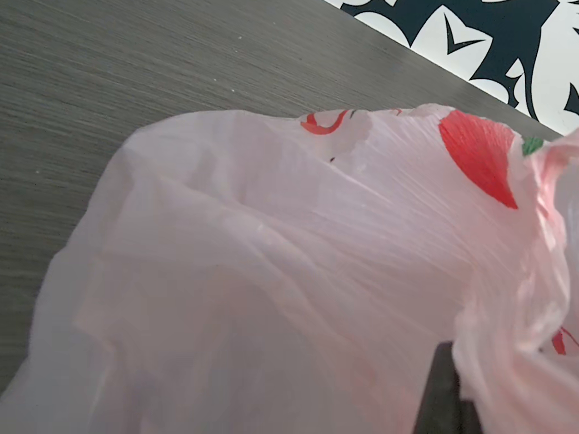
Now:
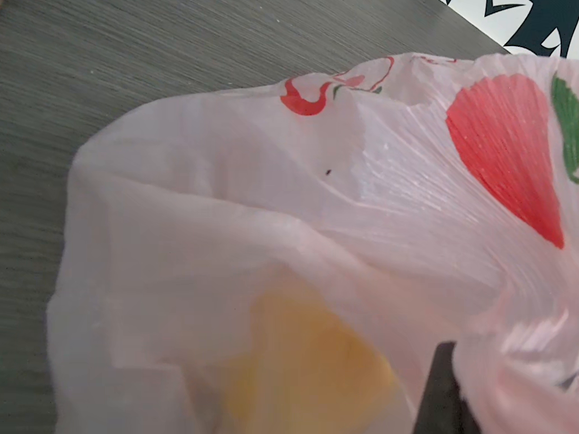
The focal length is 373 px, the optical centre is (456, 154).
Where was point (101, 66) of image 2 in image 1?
[47, 165]
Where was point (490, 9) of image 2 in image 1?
[452, 47]
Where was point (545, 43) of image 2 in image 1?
[509, 73]
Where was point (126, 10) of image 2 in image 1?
[75, 104]
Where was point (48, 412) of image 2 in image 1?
out of view
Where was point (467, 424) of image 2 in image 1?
on the gripper
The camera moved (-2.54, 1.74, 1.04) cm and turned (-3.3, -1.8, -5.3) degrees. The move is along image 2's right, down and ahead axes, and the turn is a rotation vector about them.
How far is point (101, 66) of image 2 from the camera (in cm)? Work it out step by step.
Same point in image 1: (47, 165)
Lens distortion: small, but non-square pixels can throw off triangulation
Depth by eye ~ 20.0 cm
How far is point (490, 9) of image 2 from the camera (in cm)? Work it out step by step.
Same point in image 1: (452, 47)
Lens distortion: small, but non-square pixels can throw off triangulation
Depth by eye ~ 60.6 cm
